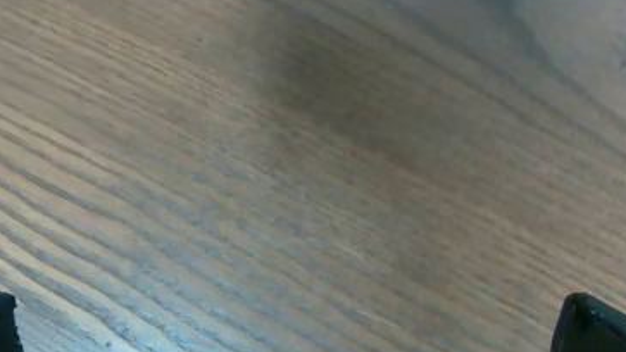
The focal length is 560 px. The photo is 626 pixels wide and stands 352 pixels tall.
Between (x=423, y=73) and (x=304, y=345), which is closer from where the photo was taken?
(x=304, y=345)

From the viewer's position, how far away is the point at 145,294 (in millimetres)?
275

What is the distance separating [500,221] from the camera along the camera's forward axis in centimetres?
29.4

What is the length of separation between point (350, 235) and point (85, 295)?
0.13m

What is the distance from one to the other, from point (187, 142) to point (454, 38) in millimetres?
154

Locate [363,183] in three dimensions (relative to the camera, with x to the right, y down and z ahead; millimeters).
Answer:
(25, 3, 291)

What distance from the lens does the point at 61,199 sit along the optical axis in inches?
10.89

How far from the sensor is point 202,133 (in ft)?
0.94

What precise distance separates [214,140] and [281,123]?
0.118 feet

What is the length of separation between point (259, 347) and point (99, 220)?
0.10m

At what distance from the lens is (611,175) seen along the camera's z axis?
302 millimetres

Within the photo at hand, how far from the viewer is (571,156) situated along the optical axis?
30.2 centimetres

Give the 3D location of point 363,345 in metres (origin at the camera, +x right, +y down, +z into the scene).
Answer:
(0.024, 0.082, 0.281)

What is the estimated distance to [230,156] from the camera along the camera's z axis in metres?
0.29

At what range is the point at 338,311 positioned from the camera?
0.28 m

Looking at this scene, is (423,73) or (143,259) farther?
(423,73)

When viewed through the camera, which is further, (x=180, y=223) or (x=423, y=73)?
(x=423, y=73)

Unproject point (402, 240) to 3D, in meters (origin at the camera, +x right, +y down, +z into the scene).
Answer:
(0.045, 0.032, 0.289)

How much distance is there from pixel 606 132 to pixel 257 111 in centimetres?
18.5

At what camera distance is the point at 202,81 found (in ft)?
0.95

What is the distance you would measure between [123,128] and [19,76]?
0.06 meters
